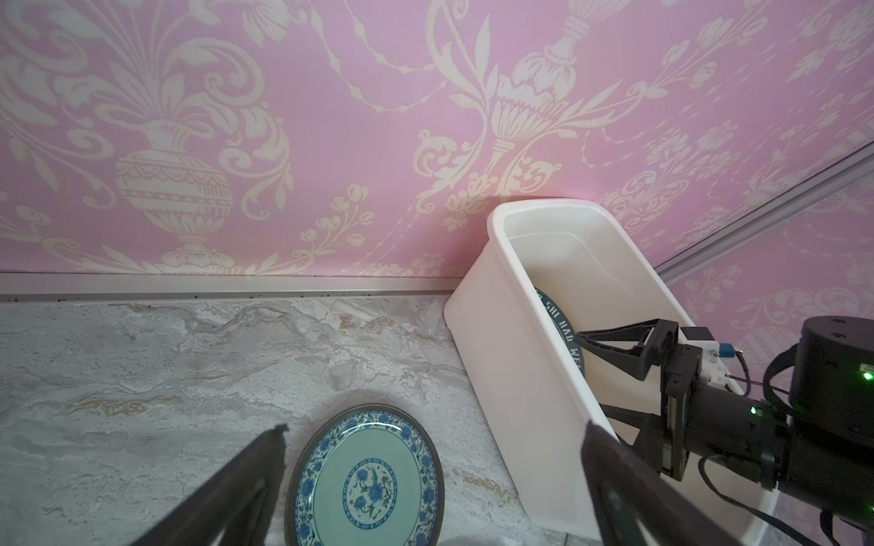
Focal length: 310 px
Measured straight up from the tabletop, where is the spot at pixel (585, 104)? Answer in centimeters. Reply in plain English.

Relative to the tabletop, the height of the spot at pixel (585, 104) is 28.2 centimeters.

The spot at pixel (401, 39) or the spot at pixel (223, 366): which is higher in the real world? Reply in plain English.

The one that's higher is the spot at pixel (401, 39).

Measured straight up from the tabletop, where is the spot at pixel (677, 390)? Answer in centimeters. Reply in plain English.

Relative to the tabletop, the height of the spot at pixel (677, 390) is 21.2 centimeters.

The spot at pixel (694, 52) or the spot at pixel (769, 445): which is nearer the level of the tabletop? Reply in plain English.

The one that's lower is the spot at pixel (769, 445).

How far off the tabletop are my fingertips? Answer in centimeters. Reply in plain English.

The tool tip's height over the tabletop is 26.8 centimeters.

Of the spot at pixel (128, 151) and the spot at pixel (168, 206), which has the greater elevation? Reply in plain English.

Of the spot at pixel (128, 151) and the spot at pixel (168, 206), the spot at pixel (128, 151) is higher.

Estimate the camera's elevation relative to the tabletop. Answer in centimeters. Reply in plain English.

The lens's height over the tabletop is 36.6 centimeters.

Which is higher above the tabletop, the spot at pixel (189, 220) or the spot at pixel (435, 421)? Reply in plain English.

Of the spot at pixel (189, 220) and the spot at pixel (435, 421), the spot at pixel (189, 220) is higher.

